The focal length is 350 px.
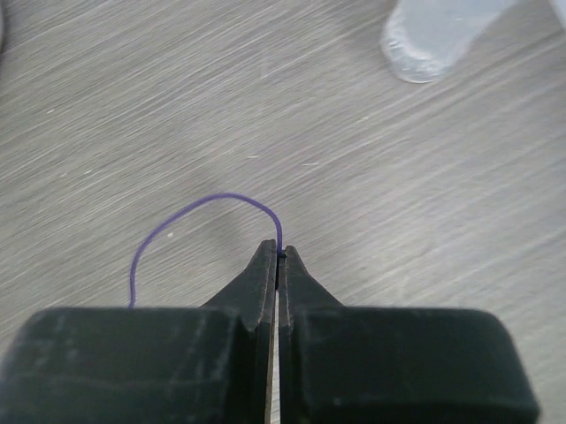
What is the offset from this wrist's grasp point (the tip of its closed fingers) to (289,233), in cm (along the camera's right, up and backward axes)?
(0.7, 0.0, -13.7)

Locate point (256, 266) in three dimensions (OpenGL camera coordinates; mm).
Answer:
(-9, -18, -115)

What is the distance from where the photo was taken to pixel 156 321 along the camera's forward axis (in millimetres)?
34

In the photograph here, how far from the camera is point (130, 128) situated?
0.296 m

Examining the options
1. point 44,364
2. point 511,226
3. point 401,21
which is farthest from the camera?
point 511,226

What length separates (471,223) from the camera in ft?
0.921

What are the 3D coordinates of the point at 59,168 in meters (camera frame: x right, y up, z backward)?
(-0.195, 0.038, -0.297)

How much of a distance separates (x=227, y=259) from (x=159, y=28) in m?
0.209

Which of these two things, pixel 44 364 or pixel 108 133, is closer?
pixel 44 364

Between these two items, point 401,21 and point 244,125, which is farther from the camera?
point 244,125

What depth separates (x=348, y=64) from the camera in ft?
0.952

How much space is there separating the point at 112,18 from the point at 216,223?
0.666 ft

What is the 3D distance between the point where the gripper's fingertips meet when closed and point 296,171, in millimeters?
149

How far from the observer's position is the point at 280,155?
11.40 inches

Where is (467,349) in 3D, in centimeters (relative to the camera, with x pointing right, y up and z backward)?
(1.7, -1.3, -3.2)

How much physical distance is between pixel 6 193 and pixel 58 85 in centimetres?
10.5

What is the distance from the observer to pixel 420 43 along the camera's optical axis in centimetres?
24.1

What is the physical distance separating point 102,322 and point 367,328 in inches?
1.03

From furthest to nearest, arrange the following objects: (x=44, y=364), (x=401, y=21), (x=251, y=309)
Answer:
(x=401, y=21) → (x=251, y=309) → (x=44, y=364)

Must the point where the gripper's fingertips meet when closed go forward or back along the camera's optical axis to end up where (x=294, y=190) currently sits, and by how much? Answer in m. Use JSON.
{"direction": "forward", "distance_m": 0.139}

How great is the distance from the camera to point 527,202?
0.279 metres

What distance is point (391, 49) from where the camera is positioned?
0.890 ft

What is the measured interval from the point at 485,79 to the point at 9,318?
0.451 m

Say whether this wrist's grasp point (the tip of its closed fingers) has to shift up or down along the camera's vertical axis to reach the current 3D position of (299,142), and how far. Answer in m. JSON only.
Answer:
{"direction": "up", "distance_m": 0.076}

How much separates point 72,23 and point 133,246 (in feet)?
0.672

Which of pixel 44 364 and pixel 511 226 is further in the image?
pixel 511 226

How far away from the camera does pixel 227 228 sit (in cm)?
28.9
